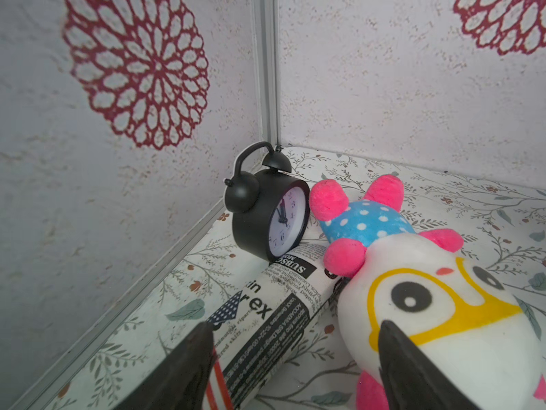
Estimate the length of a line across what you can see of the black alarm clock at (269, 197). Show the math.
Real span ≈ 7.8 cm
Edge pixels: (231, 228), (296, 177)
Apparent span = √((296 − 231)² + (228 − 177)²) = 83 px
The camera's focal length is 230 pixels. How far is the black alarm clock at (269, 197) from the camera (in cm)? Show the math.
Depth = focal length × real span ÷ apparent span = 230 × 7.8 ÷ 83 = 21.6 cm
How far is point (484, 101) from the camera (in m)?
0.377
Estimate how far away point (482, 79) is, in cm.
36.5
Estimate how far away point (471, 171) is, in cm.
39.3
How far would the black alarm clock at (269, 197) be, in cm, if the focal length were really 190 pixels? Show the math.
Depth = focal length × real span ÷ apparent span = 190 × 7.8 ÷ 83 = 17.9 cm
